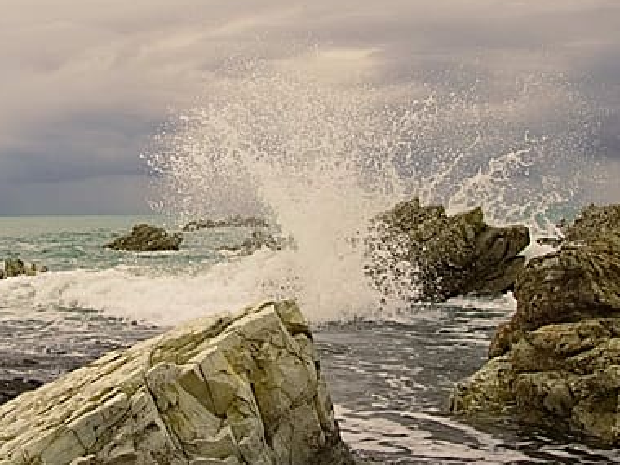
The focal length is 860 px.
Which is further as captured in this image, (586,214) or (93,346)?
(586,214)

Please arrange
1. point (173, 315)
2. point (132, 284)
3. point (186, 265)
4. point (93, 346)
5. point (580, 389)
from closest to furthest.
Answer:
point (580, 389), point (93, 346), point (173, 315), point (132, 284), point (186, 265)

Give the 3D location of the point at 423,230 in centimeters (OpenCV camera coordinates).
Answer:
(403, -5, 3154)

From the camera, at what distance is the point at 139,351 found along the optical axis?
20.4 ft

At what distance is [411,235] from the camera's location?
31117mm

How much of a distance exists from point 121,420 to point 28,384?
1016cm

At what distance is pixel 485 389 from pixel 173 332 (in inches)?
300

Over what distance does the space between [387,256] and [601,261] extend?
50.3 ft

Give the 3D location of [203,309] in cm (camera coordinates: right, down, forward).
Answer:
(-331, 236, 2627)

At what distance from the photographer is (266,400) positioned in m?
5.80

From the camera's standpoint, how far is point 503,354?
1400cm

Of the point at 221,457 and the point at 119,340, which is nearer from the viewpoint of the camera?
the point at 221,457

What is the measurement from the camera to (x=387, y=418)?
12.3m

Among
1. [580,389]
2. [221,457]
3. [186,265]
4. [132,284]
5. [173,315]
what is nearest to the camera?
[221,457]

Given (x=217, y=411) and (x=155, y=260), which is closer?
(x=217, y=411)

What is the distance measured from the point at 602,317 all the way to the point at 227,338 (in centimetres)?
896

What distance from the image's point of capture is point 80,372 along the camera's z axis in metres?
6.34

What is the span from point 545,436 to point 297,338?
611 cm

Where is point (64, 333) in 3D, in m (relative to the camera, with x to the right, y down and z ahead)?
(-6.29, 2.60, 21.58)

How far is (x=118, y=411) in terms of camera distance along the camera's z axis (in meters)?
5.07

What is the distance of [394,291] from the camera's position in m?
27.4

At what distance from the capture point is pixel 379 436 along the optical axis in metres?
11.3

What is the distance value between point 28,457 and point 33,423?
0.63 metres
